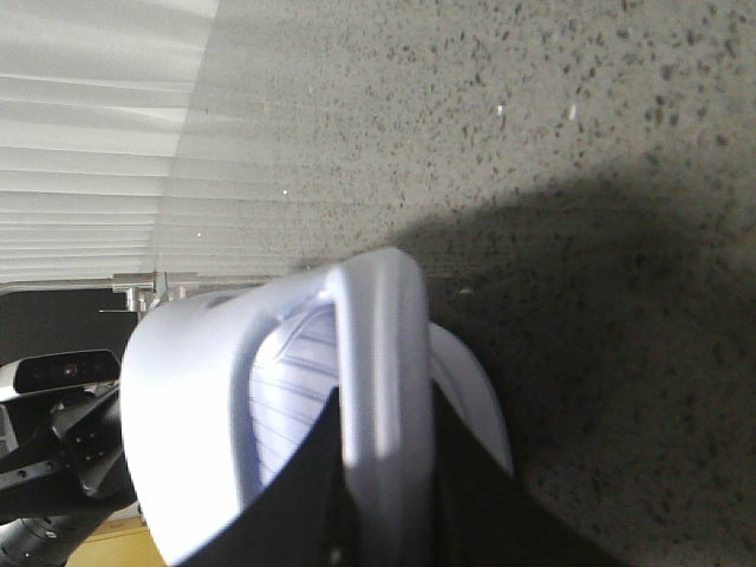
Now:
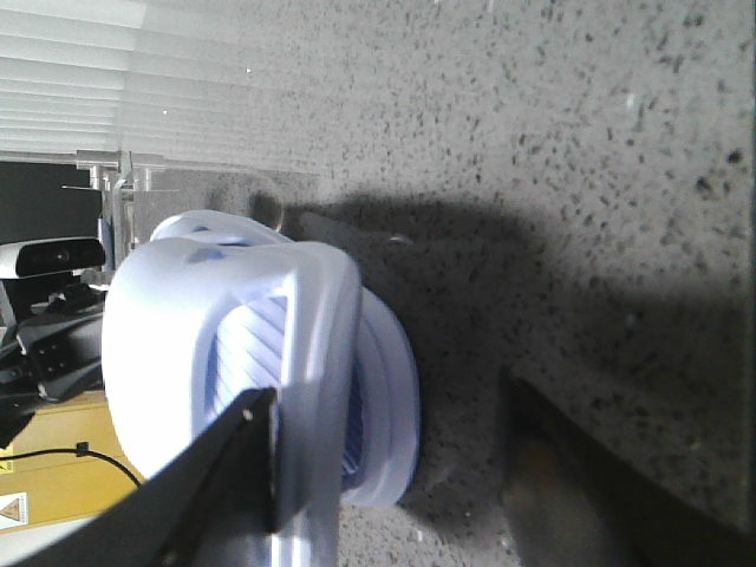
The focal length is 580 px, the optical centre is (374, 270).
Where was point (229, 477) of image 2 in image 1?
on the gripper
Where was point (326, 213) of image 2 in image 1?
hidden
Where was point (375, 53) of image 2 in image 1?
[432, 164]
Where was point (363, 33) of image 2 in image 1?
[416, 145]
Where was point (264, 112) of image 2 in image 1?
[306, 229]
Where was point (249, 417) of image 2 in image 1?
on the gripper
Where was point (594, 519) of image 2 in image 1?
on the gripper
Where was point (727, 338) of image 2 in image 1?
out of view
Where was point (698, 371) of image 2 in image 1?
out of view
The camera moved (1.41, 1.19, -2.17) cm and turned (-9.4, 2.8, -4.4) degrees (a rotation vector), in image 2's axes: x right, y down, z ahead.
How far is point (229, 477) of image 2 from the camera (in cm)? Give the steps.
In image 1: it moves with the camera, so can't triangulate
Estimated depth: about 8.5 cm
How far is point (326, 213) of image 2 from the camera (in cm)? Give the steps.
In image 1: hidden, so can't triangulate
Estimated depth: about 25.5 cm
